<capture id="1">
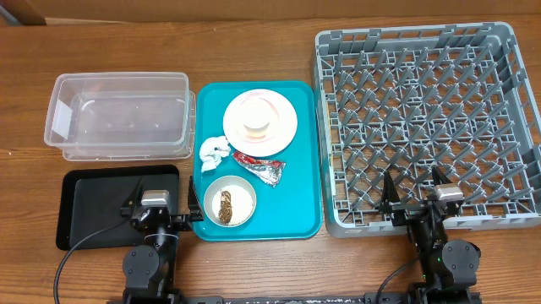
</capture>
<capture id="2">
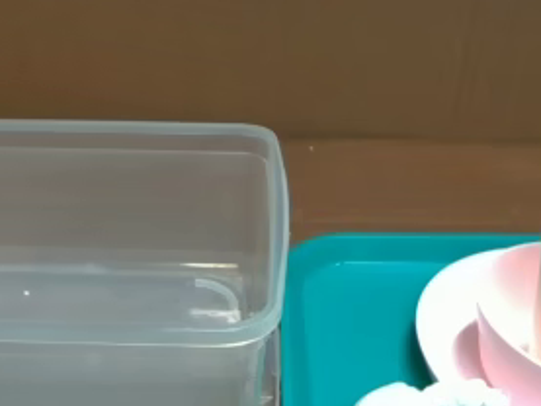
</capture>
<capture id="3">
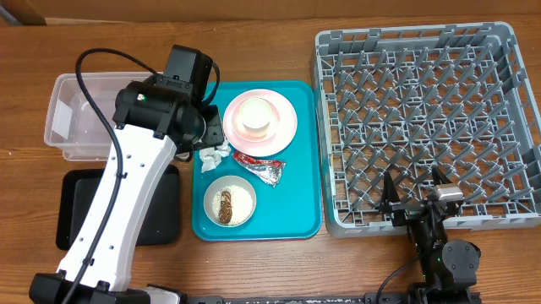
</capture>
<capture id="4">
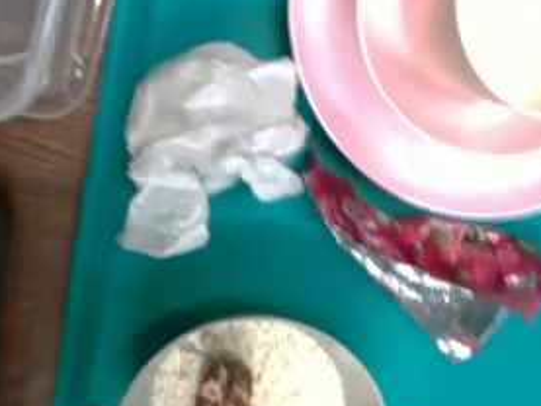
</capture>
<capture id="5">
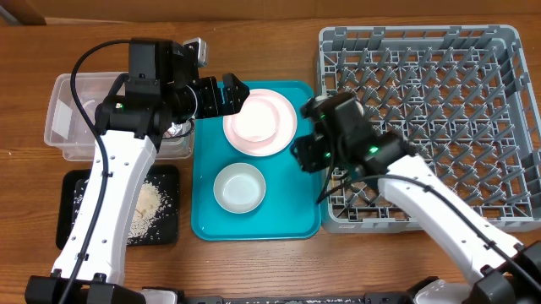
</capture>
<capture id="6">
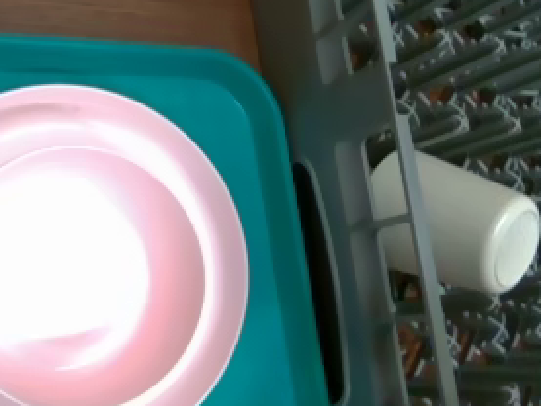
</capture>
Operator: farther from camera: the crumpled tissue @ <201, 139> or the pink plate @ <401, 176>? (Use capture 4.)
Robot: pink plate
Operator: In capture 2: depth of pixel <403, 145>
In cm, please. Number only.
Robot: 60.0
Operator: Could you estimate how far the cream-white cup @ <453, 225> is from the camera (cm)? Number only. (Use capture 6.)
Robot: 34.5
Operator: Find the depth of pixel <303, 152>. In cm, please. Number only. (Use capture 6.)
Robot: 39.0
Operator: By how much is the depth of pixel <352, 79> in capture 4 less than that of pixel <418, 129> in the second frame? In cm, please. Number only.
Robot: 32.7
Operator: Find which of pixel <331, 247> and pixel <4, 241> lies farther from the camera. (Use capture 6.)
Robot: pixel <331, 247>
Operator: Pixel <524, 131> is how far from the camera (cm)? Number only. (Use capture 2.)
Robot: 61.3
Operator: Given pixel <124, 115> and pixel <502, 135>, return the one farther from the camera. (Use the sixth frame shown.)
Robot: pixel <502, 135>
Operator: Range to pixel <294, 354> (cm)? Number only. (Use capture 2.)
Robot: 33.7
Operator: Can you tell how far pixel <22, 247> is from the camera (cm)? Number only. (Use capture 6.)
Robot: 30.4
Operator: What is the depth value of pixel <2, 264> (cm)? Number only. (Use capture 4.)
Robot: 29.4
